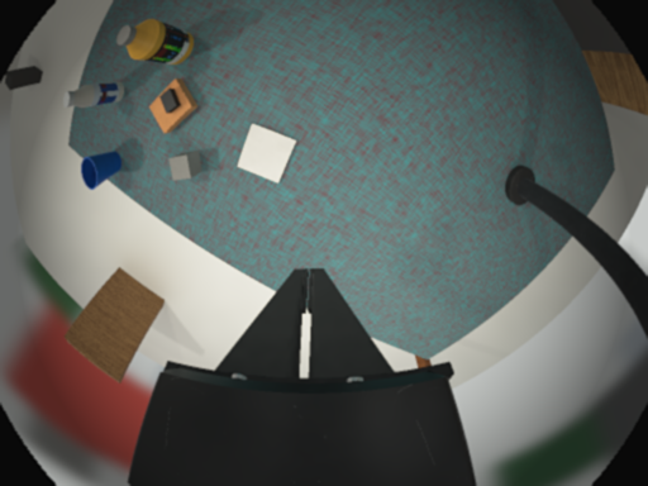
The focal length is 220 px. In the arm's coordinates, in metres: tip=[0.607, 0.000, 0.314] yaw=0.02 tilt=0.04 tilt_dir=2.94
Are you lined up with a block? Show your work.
Block: pixel (185, 165)
Going straight down, the gripper lands at: (323, 164)
Offset right in the image ≈ -0.236 m
Offset up in the image ≈ 0.033 m
Image right, in the arm's axes = (cos(yaw), sin(yaw)) = (cos(0.02), sin(0.02)) = (1.000, 0.020)
Image up, in the arm's axes = (-sin(yaw), cos(yaw)) = (-0.020, 1.000)
Move = offset right * image right + offset up * image up = -0.236 * (1.000, 0.020) + 0.033 * (-0.020, 1.000) = (-0.237, 0.028) m
Target = tip + move = (0.607, 0.000) + (-0.237, 0.028) = (0.370, 0.028) m
Length of the move = sqrt((-0.237)^2 + 0.028^2) = 0.239 m
Lined up (within 0.02 m)? 0.239 >= 0.02, so no
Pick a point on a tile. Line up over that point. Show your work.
Tile: pixel (266, 152)
Going straight down, the gripper lands at: (323, 164)
Offset right in the image ≈ -0.094 m
Offset up in the image ≈ 0.028 m
Image right, in the arm's axes = (cos(yaw), sin(yaw)) = (cos(0.02), sin(0.02)) = (1.000, 0.020)
Image up, in the arm's axes = (-sin(yaw), cos(yaw)) = (-0.020, 1.000)
Move = offset right * image right + offset up * image up = -0.094 * (1.000, 0.020) + 0.028 * (-0.020, 1.000) = (-0.095, 0.026) m
Target = tip + move = (0.607, 0.000) + (-0.095, 0.026) = (0.512, 0.026) m
Length of the move = sqrt((-0.095)^2 + 0.026^2) = 0.098 m
Lined up already (within 0.02 m)? 0.098 >= 0.02, so no
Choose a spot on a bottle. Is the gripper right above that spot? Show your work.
Bottle: pixel (166, 52)
Going straight down, the gripper lands at: (323, 164)
Offset right in the image ≈ -0.234 m
Offset up in the image ≈ 0.238 m
Image right, in the arm's axes = (cos(yaw), sin(yaw)) = (cos(0.02), sin(0.02)) = (1.000, 0.020)
Image up, in the arm's axes = (-sin(yaw), cos(yaw)) = (-0.020, 1.000)
Move = offset right * image right + offset up * image up = -0.234 * (1.000, 0.020) + 0.238 * (-0.020, 1.000) = (-0.239, 0.233) m
Target = tip + move = (0.607, 0.000) + (-0.239, 0.233) = (0.368, 0.233) m
Length of the move = sqrt((-0.239)^2 + 0.233^2) = 0.334 m
Lined up (within 0.02 m)? 0.334 >= 0.02, so no
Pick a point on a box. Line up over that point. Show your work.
Box: pixel (179, 113)
Going straight down, the gripper lands at: (323, 164)
Offset right in the image ≈ -0.246 m
Offset up in the image ≈ 0.129 m
Image right, in the arm's axes = (cos(yaw), sin(yaw)) = (cos(0.02), sin(0.02)) = (1.000, 0.020)
Image up, in the arm's axes = (-sin(yaw), cos(yaw)) = (-0.020, 1.000)
Move = offset right * image right + offset up * image up = -0.246 * (1.000, 0.020) + 0.129 * (-0.020, 1.000) = (-0.249, 0.124) m
Target = tip + move = (0.607, 0.000) + (-0.249, 0.124) = (0.358, 0.124) m
Length of the move = sqrt((-0.249)^2 + 0.124^2) = 0.278 m
Lined up already (within 0.02 m)? 0.278 >= 0.02, so no
